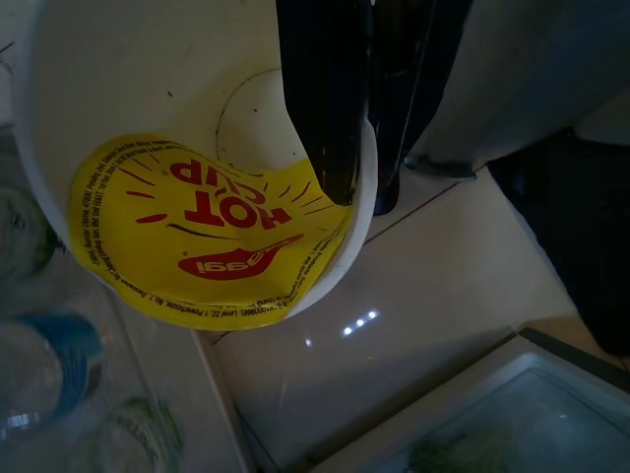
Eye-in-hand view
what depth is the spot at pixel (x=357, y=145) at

7.6 cm

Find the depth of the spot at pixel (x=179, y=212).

12.4 cm

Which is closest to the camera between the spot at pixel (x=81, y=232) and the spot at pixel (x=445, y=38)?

The spot at pixel (x=445, y=38)

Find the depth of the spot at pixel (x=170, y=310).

9.2 cm

